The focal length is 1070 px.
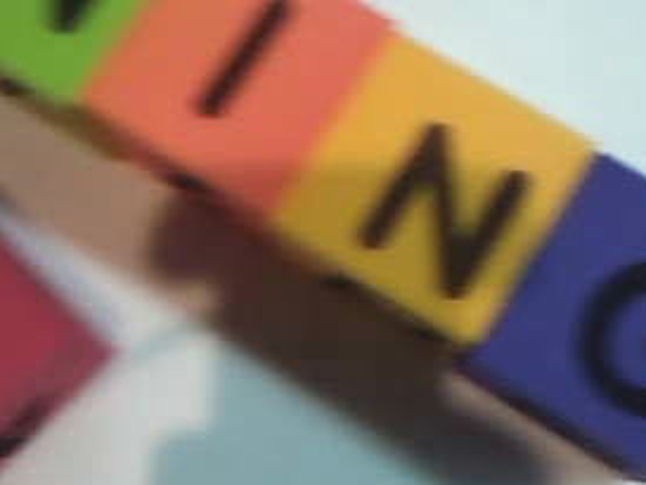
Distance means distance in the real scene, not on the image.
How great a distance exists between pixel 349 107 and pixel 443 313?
0.158ft

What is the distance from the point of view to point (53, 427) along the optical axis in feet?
0.876

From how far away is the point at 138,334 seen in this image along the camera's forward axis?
0.890 ft

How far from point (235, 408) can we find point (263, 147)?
2.89 inches

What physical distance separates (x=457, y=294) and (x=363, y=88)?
0.049 meters

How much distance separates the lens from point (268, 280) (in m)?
0.273

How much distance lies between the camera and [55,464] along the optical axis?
0.265m

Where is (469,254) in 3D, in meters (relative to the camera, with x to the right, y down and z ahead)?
(0.030, 0.002, 0.223)

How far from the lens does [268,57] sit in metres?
0.232

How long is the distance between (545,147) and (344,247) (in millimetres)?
48

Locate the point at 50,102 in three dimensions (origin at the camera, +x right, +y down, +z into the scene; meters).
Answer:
(-0.060, -0.031, 0.238)

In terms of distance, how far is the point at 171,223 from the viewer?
0.907 ft

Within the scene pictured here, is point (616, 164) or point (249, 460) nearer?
point (616, 164)

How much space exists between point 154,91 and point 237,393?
81 millimetres

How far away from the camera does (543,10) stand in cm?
28.6

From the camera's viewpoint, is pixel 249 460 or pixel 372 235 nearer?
pixel 372 235

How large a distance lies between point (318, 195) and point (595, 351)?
0.213 feet

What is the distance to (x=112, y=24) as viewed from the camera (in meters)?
0.234

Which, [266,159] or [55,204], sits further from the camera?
[55,204]

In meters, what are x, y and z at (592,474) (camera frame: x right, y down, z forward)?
(0.065, 0.056, 0.264)

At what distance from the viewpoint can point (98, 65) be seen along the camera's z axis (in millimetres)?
232
